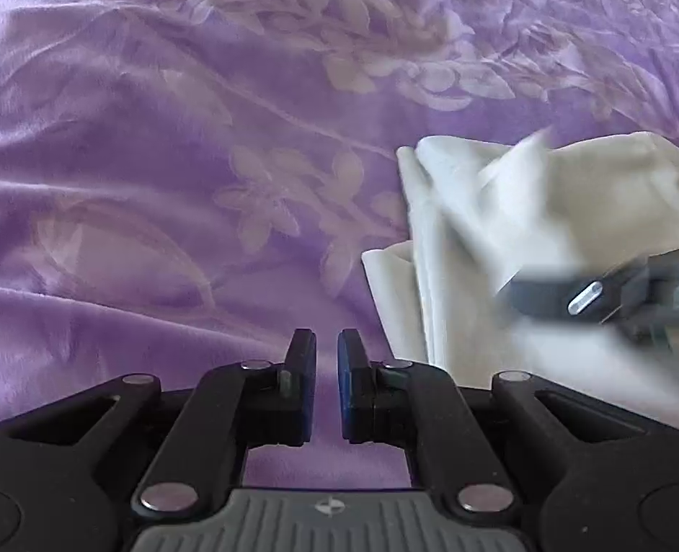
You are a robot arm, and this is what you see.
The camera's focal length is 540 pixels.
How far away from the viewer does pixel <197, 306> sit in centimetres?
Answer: Roughly 20.8 cm
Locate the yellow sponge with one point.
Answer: Not visible
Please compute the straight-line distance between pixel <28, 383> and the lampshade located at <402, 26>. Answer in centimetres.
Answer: Lampshade not found
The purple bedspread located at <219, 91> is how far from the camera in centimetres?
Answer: Roughly 27.1 cm
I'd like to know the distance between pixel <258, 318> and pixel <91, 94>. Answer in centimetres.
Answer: Roughly 13.6 cm
